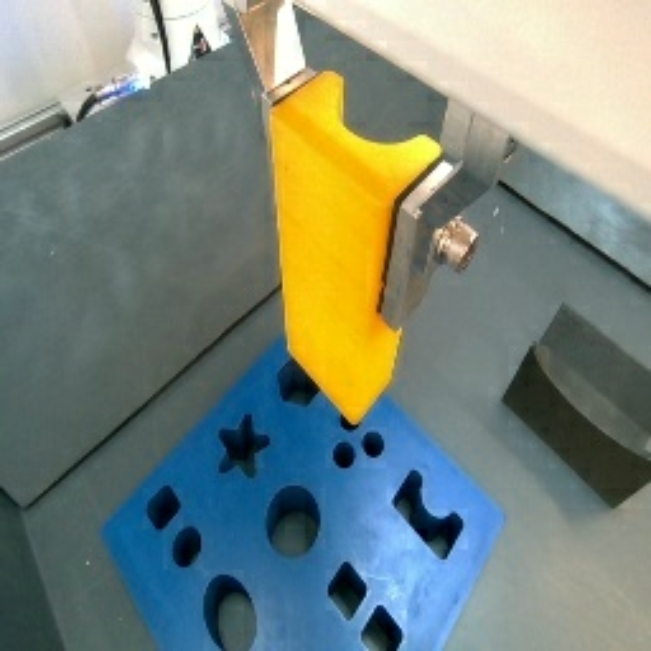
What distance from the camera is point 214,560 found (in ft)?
0.996

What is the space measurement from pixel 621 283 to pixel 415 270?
522 millimetres

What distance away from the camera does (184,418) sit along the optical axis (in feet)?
1.363

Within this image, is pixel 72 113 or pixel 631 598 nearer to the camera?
pixel 631 598

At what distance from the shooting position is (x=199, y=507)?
1.059 ft

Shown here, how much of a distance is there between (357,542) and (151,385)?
24.7cm

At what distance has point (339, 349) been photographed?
0.160 metres

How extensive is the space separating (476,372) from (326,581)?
245mm

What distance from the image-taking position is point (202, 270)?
1.450 ft

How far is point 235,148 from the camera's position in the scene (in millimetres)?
454

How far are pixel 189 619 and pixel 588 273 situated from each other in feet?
1.755

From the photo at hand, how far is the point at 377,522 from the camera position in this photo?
31.6 cm

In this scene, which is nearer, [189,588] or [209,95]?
[189,588]

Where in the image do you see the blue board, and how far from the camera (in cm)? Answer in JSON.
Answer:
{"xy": [357, 522], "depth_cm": 31.6}

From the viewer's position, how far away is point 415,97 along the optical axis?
61.8 cm

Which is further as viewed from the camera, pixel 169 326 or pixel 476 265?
pixel 476 265

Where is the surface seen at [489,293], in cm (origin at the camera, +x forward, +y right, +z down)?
(49.1, 21.3, -3.2)

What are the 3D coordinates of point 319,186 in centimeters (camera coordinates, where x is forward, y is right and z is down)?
(12.4, 0.0, -3.3)
